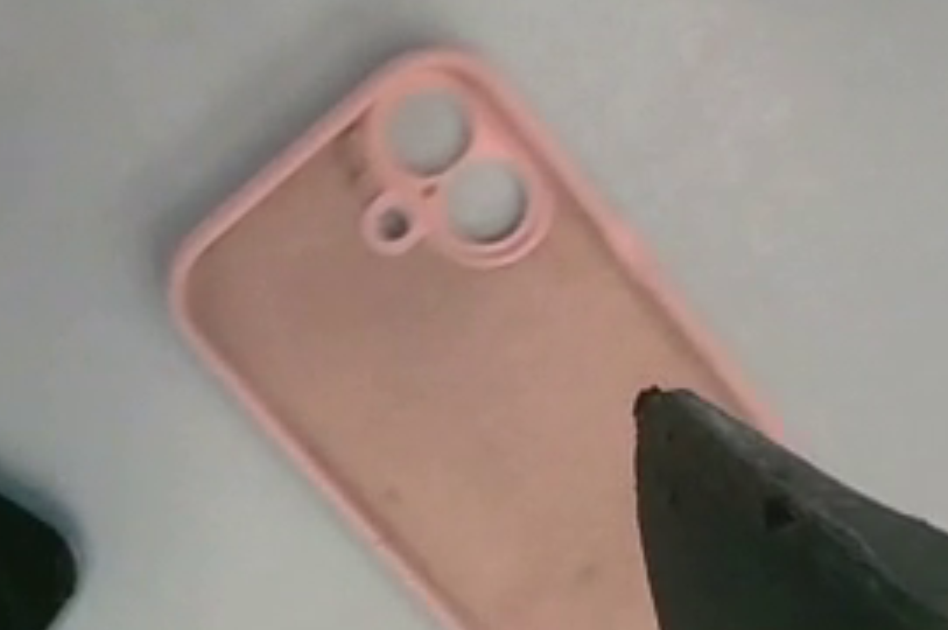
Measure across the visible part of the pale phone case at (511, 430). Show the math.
Real size ~ 7.7 cm
Edge pixels: (378, 549), (669, 291)
Size in the image = sqrt((669 - 378)**2 + (549 - 291)**2) = 389 px
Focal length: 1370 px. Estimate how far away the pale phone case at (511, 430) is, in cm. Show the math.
Distance from the camera = focal length * real size / size in the image = 1370 * 7.7 / 389 = 27.1 cm
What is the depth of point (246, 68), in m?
0.256
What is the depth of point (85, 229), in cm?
25.9
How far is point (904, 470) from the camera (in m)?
0.285
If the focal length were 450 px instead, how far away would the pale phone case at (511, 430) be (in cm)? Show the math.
Distance from the camera = focal length * real size / size in the image = 450 * 7.7 / 389 = 8.9 cm
